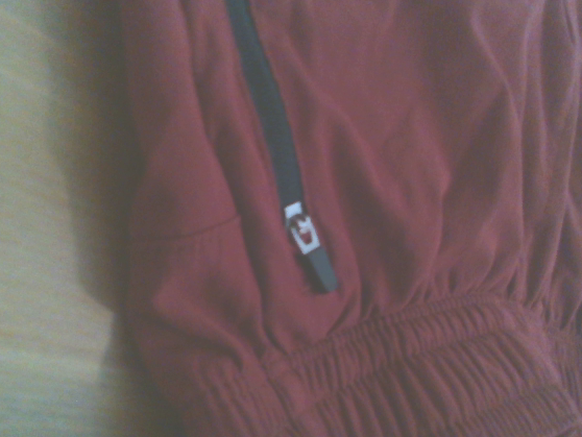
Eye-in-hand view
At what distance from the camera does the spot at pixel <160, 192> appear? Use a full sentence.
The spot at pixel <160, 192> sits 0.110m from the camera.
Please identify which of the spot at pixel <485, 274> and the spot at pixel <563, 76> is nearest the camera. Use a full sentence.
Looking at the spot at pixel <485, 274> and the spot at pixel <563, 76>, what sits nearer the lens is the spot at pixel <485, 274>.
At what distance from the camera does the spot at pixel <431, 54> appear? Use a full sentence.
The picture puts the spot at pixel <431, 54> at a depth of 0.166m.
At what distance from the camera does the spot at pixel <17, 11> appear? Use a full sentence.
The camera is separated from the spot at pixel <17, 11> by 0.109m.
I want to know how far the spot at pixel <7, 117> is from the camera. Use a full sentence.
The z-distance from the camera to the spot at pixel <7, 117> is 0.106m.
